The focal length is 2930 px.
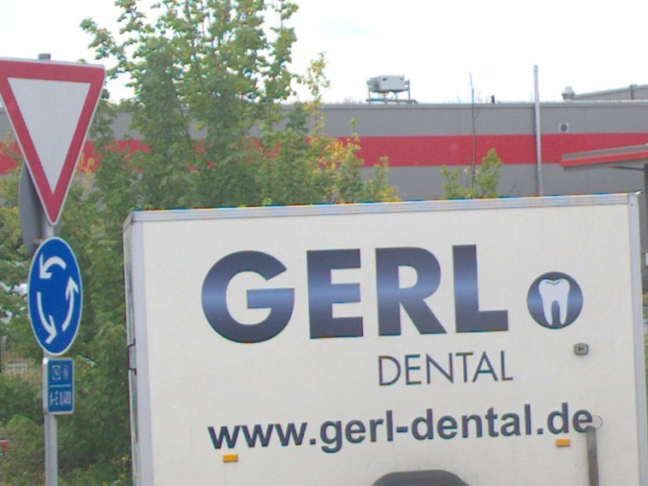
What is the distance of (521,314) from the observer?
49.0 ft

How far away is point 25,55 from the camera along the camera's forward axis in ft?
58.9

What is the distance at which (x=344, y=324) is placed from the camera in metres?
14.9

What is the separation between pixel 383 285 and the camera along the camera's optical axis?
14.9 metres

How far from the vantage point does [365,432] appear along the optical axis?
14822 mm

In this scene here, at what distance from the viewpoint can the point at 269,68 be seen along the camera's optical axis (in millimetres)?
33334

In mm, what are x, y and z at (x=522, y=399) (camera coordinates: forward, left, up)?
(14924, -1011, -792)

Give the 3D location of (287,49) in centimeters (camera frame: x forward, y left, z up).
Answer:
(3342, 42, 219)

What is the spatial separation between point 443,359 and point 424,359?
102mm

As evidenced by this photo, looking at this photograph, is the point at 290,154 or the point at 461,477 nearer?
the point at 461,477

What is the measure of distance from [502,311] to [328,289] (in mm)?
895

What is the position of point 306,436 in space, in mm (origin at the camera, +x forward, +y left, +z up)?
(14817, 90, -973)

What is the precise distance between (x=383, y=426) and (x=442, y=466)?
1.19 ft

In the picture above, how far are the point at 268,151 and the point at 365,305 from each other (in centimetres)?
1613

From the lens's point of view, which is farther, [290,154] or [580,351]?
[290,154]

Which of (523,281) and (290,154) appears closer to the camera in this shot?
(523,281)

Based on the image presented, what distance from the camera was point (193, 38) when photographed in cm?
3114

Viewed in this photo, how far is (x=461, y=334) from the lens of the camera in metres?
14.9

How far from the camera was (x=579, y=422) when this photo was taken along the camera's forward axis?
49.0 feet

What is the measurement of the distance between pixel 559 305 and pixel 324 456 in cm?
143

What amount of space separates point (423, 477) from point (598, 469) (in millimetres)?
906
